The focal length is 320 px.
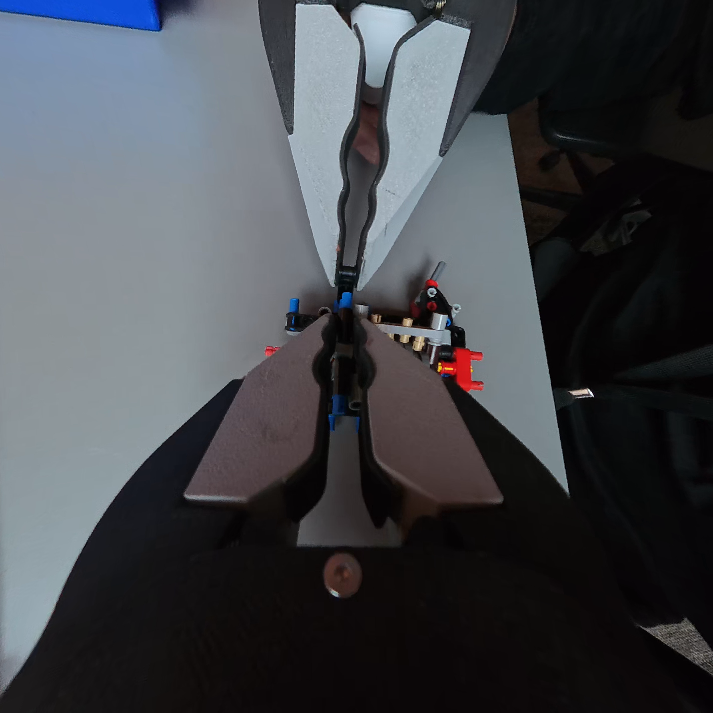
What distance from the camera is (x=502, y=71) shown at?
8.57 inches

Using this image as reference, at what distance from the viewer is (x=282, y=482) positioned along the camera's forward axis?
0.067 meters

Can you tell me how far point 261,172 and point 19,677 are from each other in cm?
21.7

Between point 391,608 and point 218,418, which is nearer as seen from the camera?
point 391,608

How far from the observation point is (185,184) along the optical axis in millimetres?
180

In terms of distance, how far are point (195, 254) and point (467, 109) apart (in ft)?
0.479

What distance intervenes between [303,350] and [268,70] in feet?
0.714

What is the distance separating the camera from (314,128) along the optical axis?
125 millimetres

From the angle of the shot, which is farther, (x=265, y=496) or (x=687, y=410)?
(x=687, y=410)

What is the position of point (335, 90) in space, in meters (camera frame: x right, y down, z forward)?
(-0.009, -0.102, 0.121)

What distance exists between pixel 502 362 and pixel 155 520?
7.79 inches

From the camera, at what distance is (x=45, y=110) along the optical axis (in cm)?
16.8

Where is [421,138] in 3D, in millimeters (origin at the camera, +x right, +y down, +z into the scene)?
(25, -86, 127)

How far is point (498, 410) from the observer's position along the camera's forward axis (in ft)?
0.655

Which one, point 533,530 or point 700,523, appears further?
point 700,523

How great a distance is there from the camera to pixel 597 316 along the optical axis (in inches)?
10.18

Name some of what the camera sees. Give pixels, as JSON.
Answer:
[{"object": "black beam", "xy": [345, 340]}]

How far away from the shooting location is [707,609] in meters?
0.204
